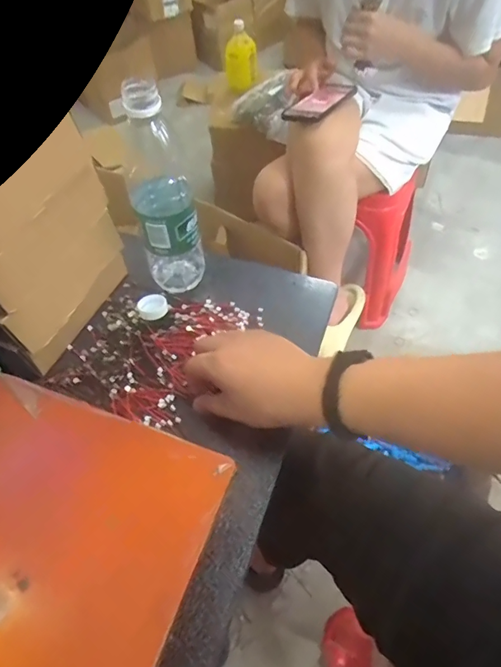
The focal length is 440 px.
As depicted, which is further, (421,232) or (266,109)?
(421,232)

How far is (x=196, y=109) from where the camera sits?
192.6 cm

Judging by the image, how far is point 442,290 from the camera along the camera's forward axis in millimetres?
1355

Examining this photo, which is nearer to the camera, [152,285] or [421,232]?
[152,285]

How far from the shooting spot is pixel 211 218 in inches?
40.26

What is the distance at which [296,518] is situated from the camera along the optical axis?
56.6 centimetres

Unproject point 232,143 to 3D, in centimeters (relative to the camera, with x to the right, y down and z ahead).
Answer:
(-5.3, -57.2, 133.0)

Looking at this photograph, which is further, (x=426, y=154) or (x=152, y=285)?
(x=426, y=154)

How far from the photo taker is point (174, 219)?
0.441 meters

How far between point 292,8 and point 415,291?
806 millimetres

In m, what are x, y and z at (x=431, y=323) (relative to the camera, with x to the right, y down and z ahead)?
(0.534, -0.029, 1.308)

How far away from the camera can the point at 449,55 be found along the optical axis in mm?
822

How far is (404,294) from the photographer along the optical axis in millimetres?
1343

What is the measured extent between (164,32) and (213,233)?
56.14 inches

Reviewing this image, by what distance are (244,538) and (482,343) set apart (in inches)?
45.91

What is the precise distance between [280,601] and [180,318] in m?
0.736

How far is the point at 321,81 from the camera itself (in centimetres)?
87.7

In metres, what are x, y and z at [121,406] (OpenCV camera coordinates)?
(-0.126, 0.072, 0.433)

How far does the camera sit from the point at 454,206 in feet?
4.976

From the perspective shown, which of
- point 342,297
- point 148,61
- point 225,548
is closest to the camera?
point 225,548

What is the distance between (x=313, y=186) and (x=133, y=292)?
0.450m

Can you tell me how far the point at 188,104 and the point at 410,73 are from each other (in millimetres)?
1390

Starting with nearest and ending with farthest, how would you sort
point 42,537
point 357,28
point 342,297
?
point 42,537 < point 357,28 < point 342,297
